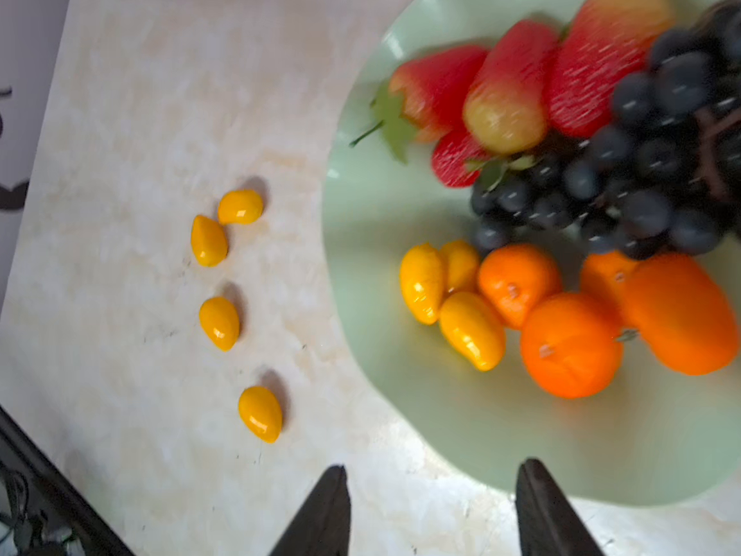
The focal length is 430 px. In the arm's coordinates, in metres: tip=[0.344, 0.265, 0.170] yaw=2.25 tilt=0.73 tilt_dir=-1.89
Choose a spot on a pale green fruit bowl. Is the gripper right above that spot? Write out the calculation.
Pale green fruit bowl: at (644, 443)
Going straight down, the gripper lands at: (538, 388)
Error right in the image ≈ 0.043 m
Error up in the image ≈ -0.014 m
Image right, in the arm's axes = (cos(yaw), sin(yaw)) = (cos(2.25), sin(2.25)) = (-0.628, 0.778)
Image up, in the arm's axes = (-sin(yaw), cos(yaw)) = (-0.778, -0.628)
Move = error right × image right + error up × image up = 0.043 × (-0.628, 0.778) + (-0.014) × (-0.778, -0.628) = (-0.016, 0.042) m
Target = tip + move = (0.344, 0.265) + (-0.016, 0.042) = (0.328, 0.307) m
Distance to move = √((-0.016)² + 0.042²) = 0.045 m
Lined up (within 0.02 m)? 0.045 ≥ 0.02, so no
